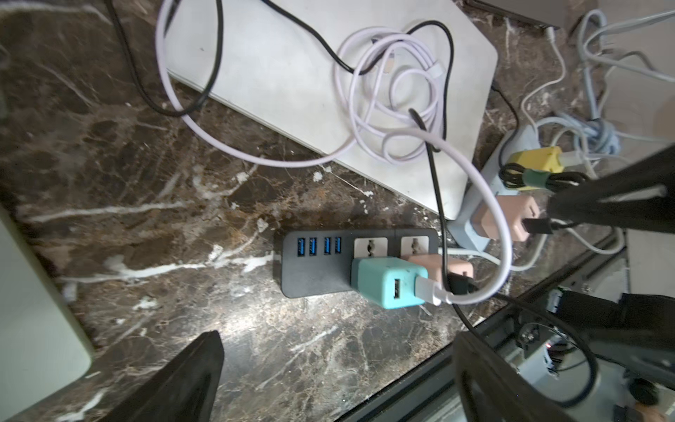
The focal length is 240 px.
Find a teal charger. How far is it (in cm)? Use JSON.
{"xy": [383, 277], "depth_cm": 15.9}
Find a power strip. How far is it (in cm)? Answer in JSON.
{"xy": [317, 252], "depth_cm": 18.6}
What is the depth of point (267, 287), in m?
0.199
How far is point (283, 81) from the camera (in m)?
0.188
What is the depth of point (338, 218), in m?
0.226
